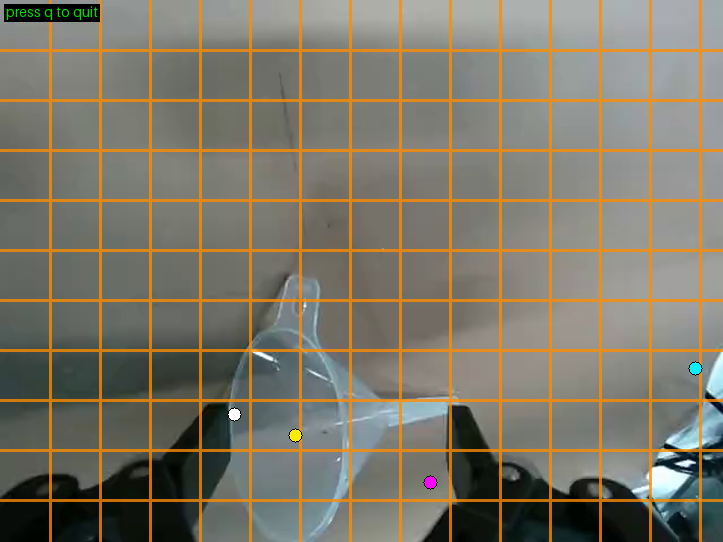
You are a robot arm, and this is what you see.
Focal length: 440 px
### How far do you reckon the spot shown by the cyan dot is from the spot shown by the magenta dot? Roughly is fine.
9 in

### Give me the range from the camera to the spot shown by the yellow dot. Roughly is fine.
8 in

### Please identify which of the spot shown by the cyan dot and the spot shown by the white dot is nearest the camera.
the spot shown by the white dot

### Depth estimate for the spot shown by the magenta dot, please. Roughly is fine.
13 in

